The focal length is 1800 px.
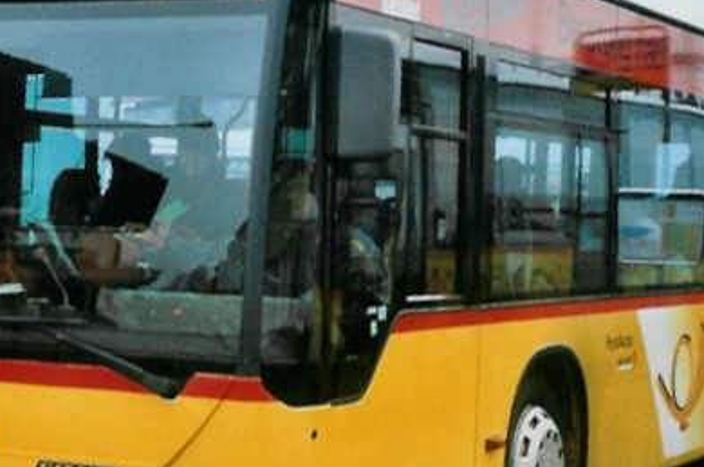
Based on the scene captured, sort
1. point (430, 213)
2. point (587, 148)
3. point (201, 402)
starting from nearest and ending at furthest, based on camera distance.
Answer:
point (201, 402) → point (430, 213) → point (587, 148)

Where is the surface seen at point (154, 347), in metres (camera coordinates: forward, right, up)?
(6.35, -0.70, -0.40)

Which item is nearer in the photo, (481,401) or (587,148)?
(481,401)

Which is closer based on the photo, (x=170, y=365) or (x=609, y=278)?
(x=170, y=365)

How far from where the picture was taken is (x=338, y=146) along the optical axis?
20.8 feet

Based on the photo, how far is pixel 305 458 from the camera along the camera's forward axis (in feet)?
20.7

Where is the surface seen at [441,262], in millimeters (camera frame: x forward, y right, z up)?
(7471, 368, -120)

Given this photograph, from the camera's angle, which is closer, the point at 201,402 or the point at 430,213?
the point at 201,402

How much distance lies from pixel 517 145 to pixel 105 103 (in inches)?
96.1

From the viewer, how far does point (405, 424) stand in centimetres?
705

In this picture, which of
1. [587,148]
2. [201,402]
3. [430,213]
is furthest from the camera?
[587,148]

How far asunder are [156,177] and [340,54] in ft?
2.63

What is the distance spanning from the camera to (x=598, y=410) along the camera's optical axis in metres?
9.27

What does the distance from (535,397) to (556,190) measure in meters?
1.02

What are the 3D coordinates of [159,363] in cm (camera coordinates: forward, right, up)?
(634, -68, -46)

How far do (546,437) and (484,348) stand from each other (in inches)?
37.6

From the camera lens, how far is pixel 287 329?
6.28 meters

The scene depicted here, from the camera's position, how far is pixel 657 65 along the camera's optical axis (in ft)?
34.3

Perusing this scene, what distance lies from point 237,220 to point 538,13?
2.94 m

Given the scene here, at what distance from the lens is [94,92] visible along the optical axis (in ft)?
21.6

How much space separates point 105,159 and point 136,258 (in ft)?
1.30

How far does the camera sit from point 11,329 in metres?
6.56

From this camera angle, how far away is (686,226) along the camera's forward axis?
35.4ft
